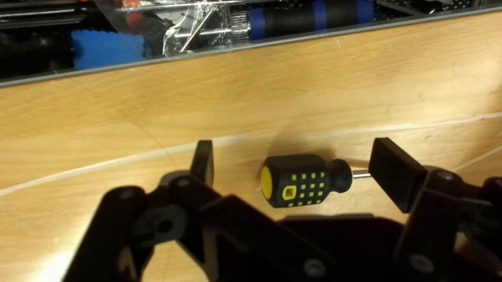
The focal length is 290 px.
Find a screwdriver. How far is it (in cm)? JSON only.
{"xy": [298, 180], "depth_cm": 20.7}
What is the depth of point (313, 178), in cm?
20.9
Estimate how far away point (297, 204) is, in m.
0.22
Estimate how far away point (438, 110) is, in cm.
23.2
